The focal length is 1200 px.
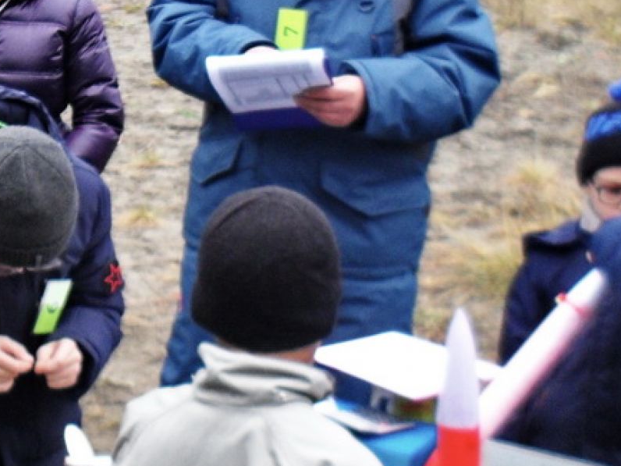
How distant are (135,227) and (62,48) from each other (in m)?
3.18

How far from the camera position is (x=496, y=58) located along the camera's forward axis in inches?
122

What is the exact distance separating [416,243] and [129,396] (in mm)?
1906

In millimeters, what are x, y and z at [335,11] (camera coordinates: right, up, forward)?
(61, 550, 2988)

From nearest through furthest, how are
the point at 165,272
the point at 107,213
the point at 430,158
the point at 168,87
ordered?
the point at 107,213 → the point at 430,158 → the point at 165,272 → the point at 168,87

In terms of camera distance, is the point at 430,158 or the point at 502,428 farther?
the point at 430,158

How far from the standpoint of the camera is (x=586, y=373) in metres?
2.69

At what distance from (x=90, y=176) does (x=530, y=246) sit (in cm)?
106

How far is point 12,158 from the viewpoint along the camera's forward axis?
83.7 inches

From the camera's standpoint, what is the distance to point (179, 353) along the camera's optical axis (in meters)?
3.13

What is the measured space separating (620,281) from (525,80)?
780 centimetres

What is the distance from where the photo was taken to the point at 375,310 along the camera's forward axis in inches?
119

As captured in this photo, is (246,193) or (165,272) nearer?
(246,193)

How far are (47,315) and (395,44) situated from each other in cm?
114

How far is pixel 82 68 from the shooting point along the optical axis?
3.53 m

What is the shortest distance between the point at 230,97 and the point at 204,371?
4.19 ft

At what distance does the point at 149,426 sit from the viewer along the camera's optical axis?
5.36ft

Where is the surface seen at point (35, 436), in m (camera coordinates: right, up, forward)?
(-0.57, -0.43, 2.46)

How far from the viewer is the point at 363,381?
225cm

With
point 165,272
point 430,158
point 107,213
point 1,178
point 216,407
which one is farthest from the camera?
point 165,272

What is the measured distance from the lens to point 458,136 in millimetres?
8531

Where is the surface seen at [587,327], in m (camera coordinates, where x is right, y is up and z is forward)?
(0.58, -0.20, 2.62)

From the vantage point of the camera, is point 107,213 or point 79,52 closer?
point 107,213
